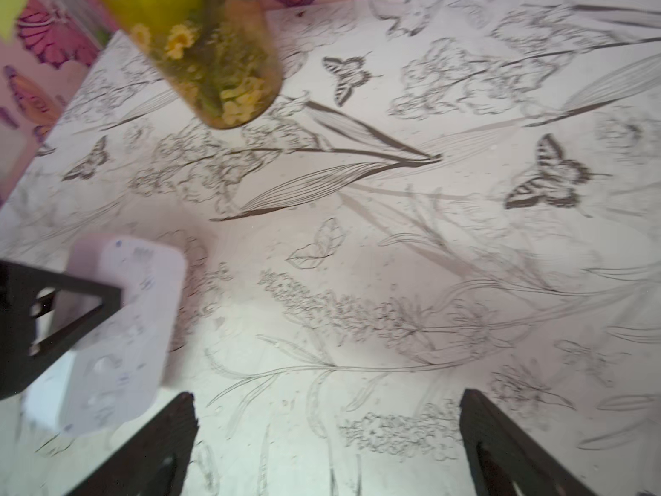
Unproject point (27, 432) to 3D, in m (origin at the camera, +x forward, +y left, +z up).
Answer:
(0.298, 0.319, -0.181)

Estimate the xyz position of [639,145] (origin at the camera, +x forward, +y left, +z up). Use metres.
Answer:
(0.269, -0.285, 0.088)

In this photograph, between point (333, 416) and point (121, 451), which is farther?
point (333, 416)

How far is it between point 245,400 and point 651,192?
1.298ft

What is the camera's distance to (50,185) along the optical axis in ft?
1.45

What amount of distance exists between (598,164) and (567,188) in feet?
0.12

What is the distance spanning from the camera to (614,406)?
0.21m

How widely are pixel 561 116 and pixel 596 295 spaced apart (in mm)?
175

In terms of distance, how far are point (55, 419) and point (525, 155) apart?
17.24 inches

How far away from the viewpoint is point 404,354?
24.7 cm

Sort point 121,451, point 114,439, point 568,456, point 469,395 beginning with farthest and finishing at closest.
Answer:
1. point 114,439
2. point 568,456
3. point 469,395
4. point 121,451

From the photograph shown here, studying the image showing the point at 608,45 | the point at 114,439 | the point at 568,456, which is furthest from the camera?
the point at 608,45

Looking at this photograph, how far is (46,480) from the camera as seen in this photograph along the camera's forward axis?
27.5 centimetres

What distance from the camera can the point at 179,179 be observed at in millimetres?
383

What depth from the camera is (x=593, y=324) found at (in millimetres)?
227

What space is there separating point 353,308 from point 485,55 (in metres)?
0.33

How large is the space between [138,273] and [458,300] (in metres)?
0.27

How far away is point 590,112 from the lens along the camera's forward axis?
11.46 inches

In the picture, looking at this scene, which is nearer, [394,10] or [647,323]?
[647,323]

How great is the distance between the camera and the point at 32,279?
0.16 metres

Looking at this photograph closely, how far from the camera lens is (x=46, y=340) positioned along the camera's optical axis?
0.18m

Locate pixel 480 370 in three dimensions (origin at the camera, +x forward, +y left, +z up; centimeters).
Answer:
(23.2, -11.9, -9.1)

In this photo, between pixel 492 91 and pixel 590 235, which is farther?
pixel 492 91
